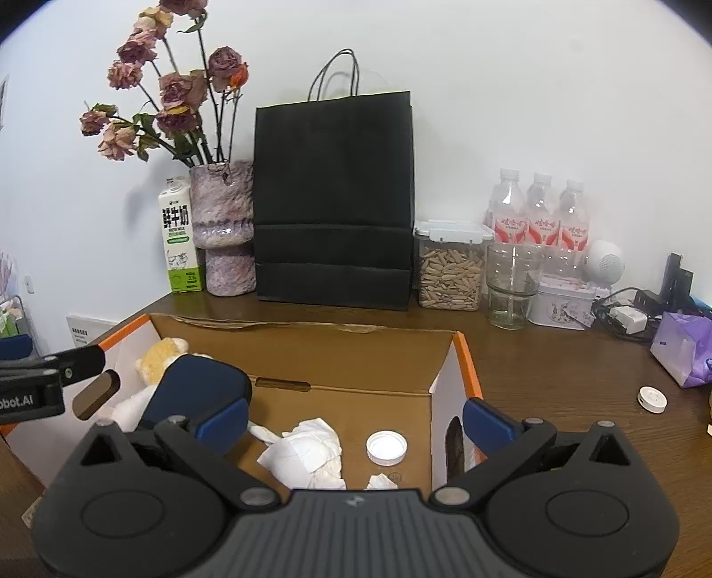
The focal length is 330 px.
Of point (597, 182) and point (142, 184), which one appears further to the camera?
point (142, 184)

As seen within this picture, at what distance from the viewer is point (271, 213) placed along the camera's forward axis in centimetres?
49.7

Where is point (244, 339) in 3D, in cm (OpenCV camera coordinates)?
(-11.2, 1.7, 31.2)

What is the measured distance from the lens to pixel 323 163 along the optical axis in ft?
1.478

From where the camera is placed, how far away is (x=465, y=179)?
1.679 feet

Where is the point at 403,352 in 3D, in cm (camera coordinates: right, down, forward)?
(4.1, 2.8, 29.3)

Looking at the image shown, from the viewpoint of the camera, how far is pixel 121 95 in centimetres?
54.2

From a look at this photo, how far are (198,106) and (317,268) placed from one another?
1.073ft

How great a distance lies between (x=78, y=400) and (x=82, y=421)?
1.9 cm

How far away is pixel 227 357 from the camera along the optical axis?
32.4 cm

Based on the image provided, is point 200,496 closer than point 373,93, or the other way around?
point 200,496

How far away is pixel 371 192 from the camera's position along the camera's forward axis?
45.0 centimetres

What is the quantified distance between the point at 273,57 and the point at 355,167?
0.327m

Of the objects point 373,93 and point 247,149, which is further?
point 247,149

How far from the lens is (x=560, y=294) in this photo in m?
0.426

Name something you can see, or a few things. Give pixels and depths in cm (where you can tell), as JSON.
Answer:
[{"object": "purple pack", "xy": [683, 351]}, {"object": "small white round disc", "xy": [652, 399]}, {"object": "white bottle cap", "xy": [386, 447], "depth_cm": 23.6}, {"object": "milk carton", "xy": [178, 236], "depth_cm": 56.3}, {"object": "brown desk", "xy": [556, 369], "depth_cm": 34.1}, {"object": "lidded clear canister", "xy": [451, 271]}]

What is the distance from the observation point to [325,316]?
0.494 m

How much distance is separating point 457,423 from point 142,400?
23.8 centimetres
